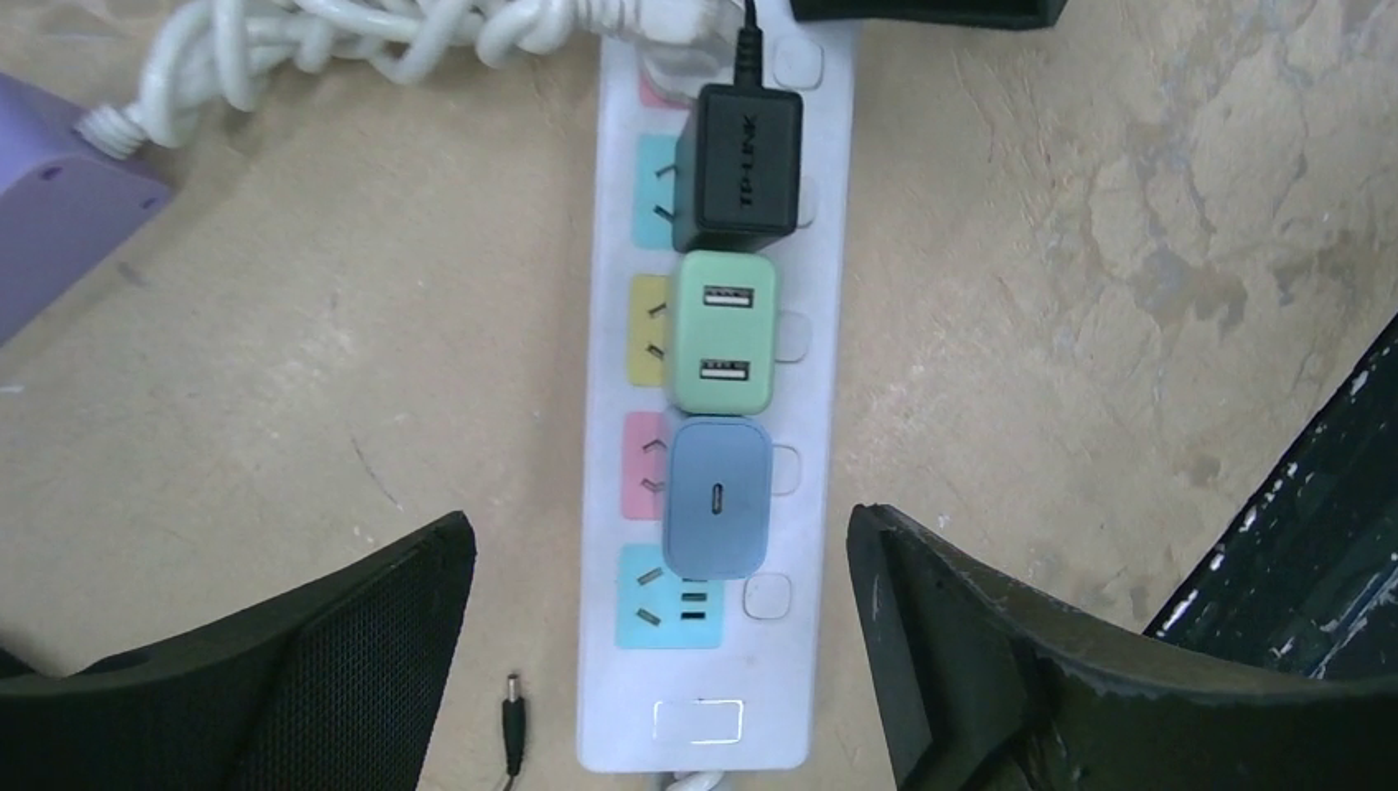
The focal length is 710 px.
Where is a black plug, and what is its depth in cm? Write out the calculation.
Pixel: (741, 139)
Edges: (687, 124), (802, 129)
Size in pixels = √((802 − 687)² + (129 − 124)²) = 115 px
Actual size ≈ 2.8 cm
Depth = focal length × actual size ÷ size in pixels = 710 × 2.8 ÷ 115 = 17.3 cm
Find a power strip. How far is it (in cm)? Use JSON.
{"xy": [696, 650], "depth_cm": 22.7}
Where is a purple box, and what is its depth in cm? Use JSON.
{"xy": [79, 198], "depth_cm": 19.7}
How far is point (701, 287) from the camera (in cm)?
17.3
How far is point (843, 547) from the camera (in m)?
0.254
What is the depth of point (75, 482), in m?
0.231
